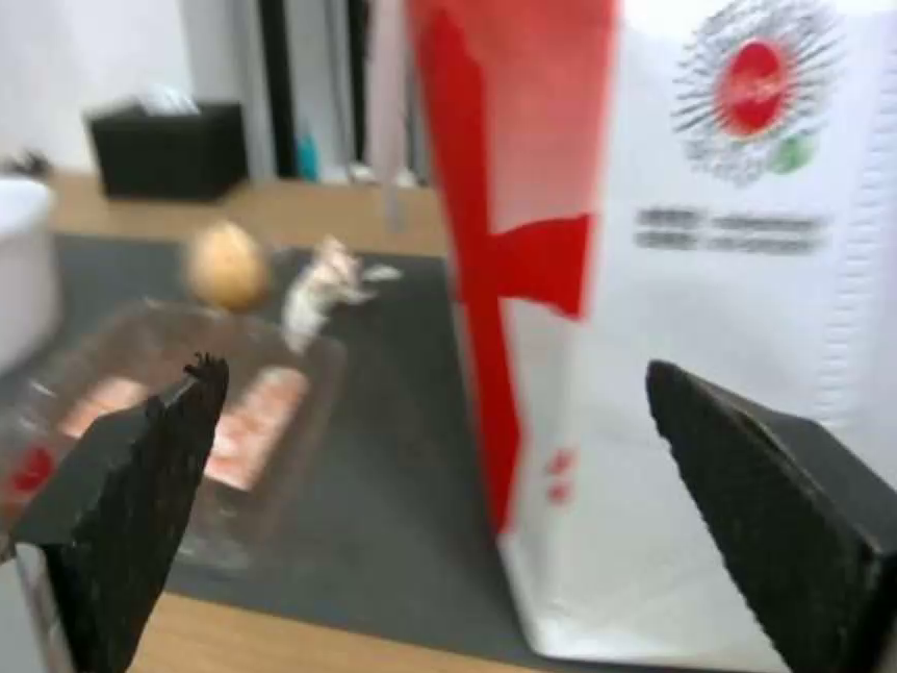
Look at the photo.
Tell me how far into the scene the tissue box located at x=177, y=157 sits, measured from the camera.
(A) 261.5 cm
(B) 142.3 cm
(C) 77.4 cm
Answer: C
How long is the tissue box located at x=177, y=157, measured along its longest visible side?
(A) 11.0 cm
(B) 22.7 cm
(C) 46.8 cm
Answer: B
